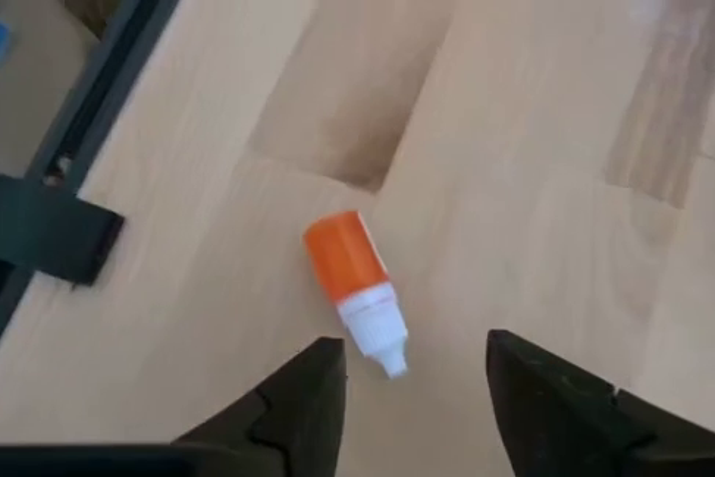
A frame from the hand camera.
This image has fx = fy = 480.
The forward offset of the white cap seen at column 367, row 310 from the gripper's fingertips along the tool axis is 2.9 centimetres.
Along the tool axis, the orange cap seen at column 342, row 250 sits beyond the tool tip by 3.6 centimetres.
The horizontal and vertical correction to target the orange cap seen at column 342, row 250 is 1.9 centimetres left and 1.1 centimetres up.
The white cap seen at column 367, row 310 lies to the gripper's left.
